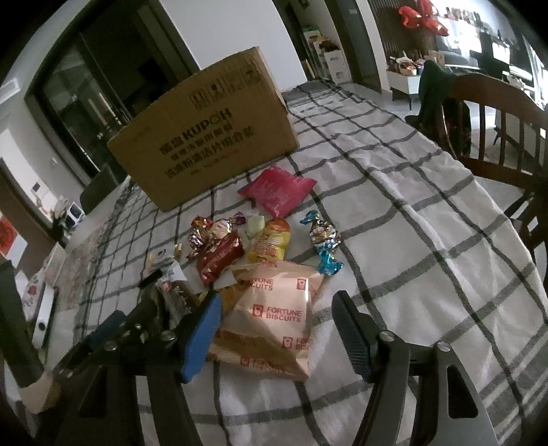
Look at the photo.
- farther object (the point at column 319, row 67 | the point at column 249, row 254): the point at column 319, row 67
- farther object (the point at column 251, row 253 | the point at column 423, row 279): the point at column 251, row 253
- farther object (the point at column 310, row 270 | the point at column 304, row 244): the point at column 304, row 244
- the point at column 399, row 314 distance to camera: 10.9 cm
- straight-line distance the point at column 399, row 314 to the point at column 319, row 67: 380.2 cm
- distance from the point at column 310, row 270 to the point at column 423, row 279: 7.8 cm
